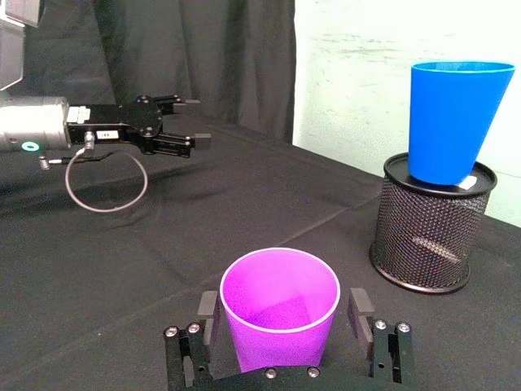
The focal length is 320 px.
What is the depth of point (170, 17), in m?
0.744
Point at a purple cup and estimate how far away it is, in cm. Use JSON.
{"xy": [279, 292], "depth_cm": 17.3}
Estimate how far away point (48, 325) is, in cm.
25.0
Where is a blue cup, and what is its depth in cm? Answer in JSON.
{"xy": [457, 97], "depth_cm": 20.4}
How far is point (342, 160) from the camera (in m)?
0.927
